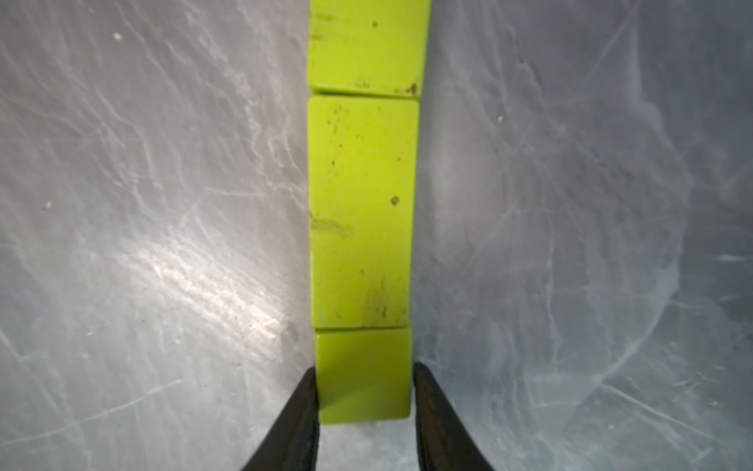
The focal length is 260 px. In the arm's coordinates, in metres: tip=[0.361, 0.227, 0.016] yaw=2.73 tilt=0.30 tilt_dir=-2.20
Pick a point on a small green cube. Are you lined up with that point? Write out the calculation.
Small green cube: pixel (363, 351)
Spot straight below the gripper: (370, 380)
Error right in the picture ≈ -0.004 m
Error up in the picture ≈ 0.018 m
Picture right, in the arm's axes = (cos(yaw), sin(yaw)) = (cos(2.73), sin(2.73)) = (-0.916, 0.400)
Picture up, in the arm's axes = (-sin(yaw), cos(yaw)) = (-0.400, -0.916)
Move = error right × picture right + error up × picture up = -0.004 × (-0.916, 0.400) + 0.018 × (-0.400, -0.916) = (-0.004, -0.018) m
Goal = tip + move = (0.361, 0.227) + (-0.004, -0.018) = (0.357, 0.209) m
Length of the move = √((-0.004)² + (-0.018)²) = 0.018 m
Lined up (within 0.02 m)? 0.018 < 0.02, so yes
